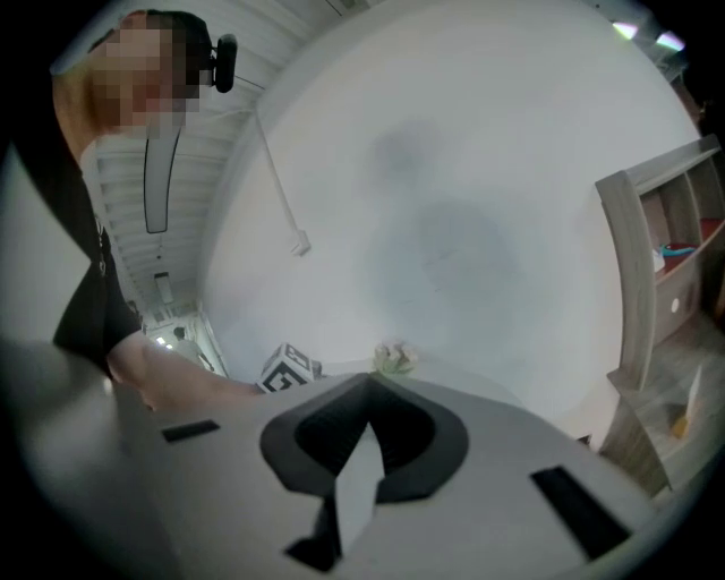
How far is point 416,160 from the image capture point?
1.444ft

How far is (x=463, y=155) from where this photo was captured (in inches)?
14.69

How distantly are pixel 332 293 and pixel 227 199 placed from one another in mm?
1341

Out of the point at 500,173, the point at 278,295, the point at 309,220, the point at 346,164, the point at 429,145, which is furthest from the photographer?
the point at 278,295

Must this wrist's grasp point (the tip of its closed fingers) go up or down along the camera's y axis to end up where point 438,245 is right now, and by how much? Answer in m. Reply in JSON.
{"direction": "up", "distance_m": 0.179}

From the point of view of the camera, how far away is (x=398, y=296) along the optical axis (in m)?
0.58

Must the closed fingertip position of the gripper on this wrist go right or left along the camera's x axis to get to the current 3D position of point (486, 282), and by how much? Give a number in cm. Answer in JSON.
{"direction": "right", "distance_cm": 35.2}

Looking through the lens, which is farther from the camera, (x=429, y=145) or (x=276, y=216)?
(x=276, y=216)

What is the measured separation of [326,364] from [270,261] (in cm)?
66.3

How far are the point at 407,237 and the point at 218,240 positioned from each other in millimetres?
1848

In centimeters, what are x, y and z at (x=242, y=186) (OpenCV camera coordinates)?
(-85.7, -71.6, 95.0)

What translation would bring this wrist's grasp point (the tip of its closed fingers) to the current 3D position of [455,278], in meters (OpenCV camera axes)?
(0.275, -0.083, 0.364)

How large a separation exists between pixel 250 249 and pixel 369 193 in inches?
36.32

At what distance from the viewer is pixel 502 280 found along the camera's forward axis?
0.40m

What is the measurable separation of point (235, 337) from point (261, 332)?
847 mm

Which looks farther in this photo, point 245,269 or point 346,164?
point 245,269

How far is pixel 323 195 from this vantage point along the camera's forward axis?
2.084ft

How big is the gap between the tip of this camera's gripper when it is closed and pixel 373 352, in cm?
62.2

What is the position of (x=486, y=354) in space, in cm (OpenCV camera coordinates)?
(38.8, 21.1, 46.1)

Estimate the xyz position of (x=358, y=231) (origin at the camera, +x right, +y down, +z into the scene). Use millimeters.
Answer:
(-23, -203, 597)

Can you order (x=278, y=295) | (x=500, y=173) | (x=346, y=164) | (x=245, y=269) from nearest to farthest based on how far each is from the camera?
(x=500, y=173) → (x=346, y=164) → (x=278, y=295) → (x=245, y=269)

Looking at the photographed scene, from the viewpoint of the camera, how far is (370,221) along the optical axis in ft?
1.85

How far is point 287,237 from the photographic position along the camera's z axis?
795mm

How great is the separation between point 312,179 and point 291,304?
632mm

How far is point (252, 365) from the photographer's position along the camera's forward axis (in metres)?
1.59

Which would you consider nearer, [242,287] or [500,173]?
[500,173]

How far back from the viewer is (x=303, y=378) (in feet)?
0.75
